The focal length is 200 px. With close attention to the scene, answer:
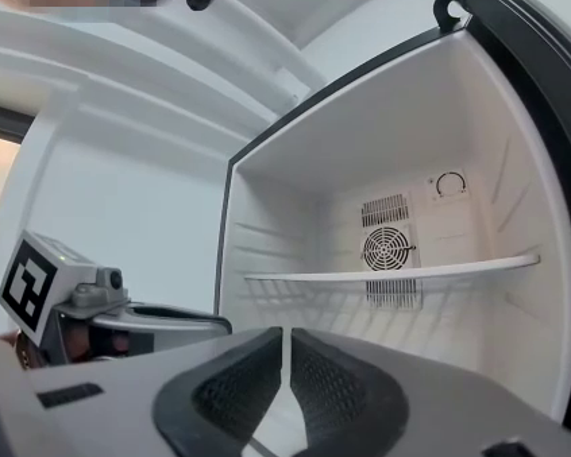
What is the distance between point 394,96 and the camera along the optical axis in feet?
0.640

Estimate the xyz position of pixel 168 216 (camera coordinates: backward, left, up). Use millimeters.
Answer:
(-766, 475, 51)

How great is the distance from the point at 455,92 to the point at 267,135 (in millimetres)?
257

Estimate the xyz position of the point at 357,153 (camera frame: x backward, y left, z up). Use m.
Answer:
(-0.302, -0.112, 0.120)

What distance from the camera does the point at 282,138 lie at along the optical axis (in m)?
0.287

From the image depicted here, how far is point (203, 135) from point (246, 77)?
346 millimetres

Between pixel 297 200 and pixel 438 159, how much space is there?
0.283 meters

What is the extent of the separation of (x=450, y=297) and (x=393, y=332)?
109mm

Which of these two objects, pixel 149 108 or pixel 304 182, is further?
pixel 149 108

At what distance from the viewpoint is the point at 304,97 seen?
887 millimetres

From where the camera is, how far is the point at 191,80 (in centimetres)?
80.3

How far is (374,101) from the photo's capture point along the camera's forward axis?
0.208 meters

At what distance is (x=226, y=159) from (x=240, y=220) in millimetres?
768

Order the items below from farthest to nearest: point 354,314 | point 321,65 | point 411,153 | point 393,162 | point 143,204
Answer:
1. point 321,65
2. point 143,204
3. point 354,314
4. point 393,162
5. point 411,153

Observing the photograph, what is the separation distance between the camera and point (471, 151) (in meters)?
0.231

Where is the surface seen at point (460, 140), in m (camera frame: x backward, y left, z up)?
(-0.229, -0.254, 0.130)

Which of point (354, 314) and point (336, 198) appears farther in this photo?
point (336, 198)

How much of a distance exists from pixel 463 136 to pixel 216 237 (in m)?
0.887

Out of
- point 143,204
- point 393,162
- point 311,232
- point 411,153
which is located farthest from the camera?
point 143,204

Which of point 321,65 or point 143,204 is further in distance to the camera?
point 321,65

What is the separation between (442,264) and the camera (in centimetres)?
26.2

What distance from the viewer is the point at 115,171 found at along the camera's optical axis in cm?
65.4

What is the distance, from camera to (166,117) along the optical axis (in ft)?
2.693
